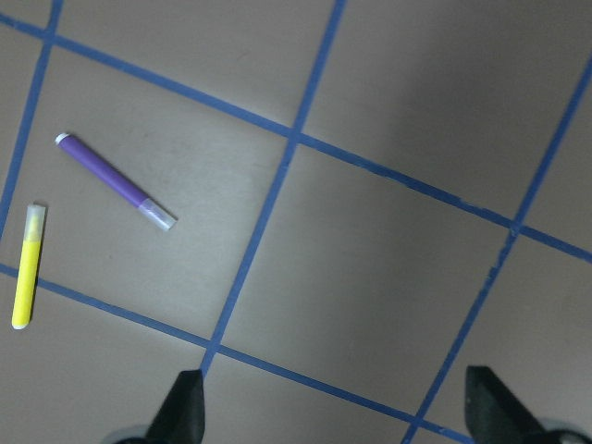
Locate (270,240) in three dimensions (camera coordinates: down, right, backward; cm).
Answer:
(1.8, -2.9, -43.7)

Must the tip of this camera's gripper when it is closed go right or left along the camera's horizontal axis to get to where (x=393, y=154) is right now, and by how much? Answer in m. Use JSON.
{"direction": "right", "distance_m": 0.081}

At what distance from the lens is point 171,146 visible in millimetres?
417

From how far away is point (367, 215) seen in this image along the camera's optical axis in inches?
17.05

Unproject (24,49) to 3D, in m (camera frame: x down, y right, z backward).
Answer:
(-0.163, -0.256, -0.398)

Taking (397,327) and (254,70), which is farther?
(397,327)

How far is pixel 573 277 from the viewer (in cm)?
44.9

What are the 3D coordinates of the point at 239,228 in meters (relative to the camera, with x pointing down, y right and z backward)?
(0.004, -0.060, -0.434)

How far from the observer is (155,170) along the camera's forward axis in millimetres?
422

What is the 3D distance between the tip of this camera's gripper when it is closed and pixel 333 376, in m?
0.328

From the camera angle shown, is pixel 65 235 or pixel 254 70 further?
pixel 65 235

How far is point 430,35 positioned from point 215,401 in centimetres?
43.5

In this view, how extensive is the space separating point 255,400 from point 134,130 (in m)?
0.311

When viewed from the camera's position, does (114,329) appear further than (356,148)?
Yes

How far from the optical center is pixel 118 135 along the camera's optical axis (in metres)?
0.415

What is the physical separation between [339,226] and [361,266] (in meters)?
0.049

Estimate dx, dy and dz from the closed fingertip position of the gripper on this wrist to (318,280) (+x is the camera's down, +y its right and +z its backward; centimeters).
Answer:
(0.2, 0.9, -28.6)

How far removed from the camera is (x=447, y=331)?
460 millimetres

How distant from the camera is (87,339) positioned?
1.498 feet

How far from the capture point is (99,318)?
45.2 cm

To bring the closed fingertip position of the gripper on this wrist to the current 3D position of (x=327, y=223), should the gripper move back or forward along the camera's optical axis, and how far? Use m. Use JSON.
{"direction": "forward", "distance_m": 0.274}

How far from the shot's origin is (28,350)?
1.501 ft

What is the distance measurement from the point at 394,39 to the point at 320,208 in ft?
0.569

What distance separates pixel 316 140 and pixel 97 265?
0.844 feet

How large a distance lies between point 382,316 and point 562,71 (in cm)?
29.7
